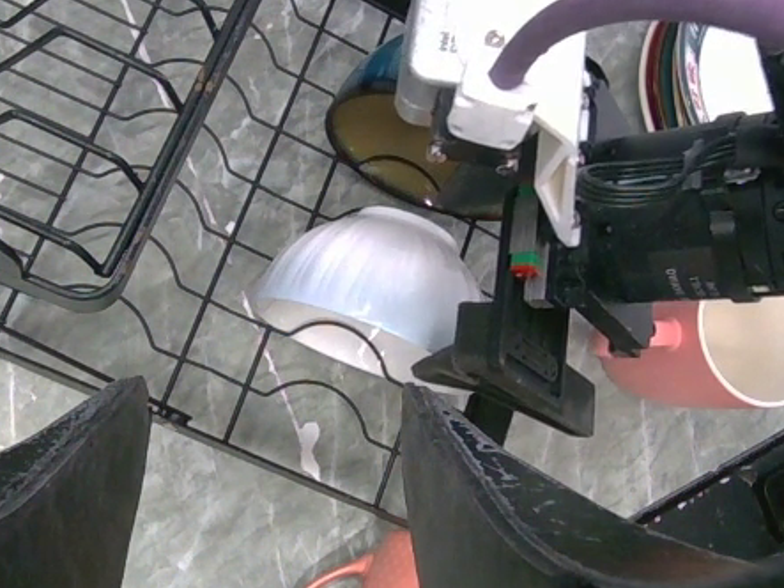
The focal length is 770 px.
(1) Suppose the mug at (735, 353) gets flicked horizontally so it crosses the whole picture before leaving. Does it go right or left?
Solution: left
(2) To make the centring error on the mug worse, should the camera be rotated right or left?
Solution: left
